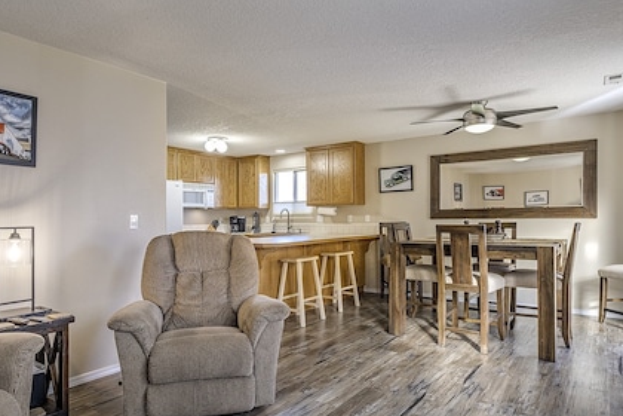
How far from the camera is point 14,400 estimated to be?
61.2 inches

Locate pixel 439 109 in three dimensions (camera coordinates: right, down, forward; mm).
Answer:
(1321, -1027, 4592)

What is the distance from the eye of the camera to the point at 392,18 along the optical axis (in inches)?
98.1

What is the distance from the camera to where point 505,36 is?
9.23 ft

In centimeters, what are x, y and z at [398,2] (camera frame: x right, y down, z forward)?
(45, -108, 231)

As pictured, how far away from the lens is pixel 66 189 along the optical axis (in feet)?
9.12

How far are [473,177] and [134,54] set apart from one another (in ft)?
14.4

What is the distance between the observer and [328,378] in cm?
299

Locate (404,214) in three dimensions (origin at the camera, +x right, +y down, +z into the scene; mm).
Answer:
(1301, 103, 6199)

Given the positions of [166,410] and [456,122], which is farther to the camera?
[456,122]

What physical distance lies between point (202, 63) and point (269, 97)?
3.26 feet

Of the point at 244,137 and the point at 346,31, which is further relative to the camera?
the point at 244,137

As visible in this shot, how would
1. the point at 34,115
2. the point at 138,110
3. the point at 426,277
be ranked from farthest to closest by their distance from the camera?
the point at 426,277
the point at 138,110
the point at 34,115

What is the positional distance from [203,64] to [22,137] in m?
1.31

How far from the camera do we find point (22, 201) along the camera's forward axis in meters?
2.55

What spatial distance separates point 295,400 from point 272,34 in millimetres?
2267

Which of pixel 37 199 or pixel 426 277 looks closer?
pixel 37 199

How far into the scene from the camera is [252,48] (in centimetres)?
284

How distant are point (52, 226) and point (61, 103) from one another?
837 millimetres

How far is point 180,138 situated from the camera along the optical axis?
5.87 m

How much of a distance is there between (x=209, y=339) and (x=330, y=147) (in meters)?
4.65

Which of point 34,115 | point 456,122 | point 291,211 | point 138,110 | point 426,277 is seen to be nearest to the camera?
point 34,115

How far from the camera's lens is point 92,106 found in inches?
116
